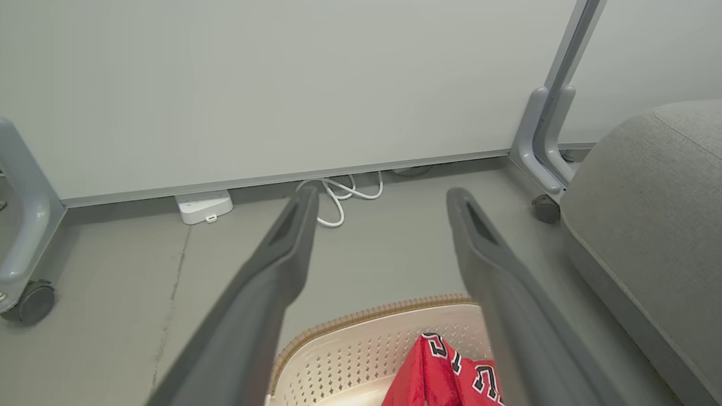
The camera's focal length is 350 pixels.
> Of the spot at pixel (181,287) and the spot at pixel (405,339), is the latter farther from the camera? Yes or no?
No
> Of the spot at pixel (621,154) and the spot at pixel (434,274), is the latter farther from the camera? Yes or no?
Yes
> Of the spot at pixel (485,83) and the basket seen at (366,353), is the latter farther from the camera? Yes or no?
No
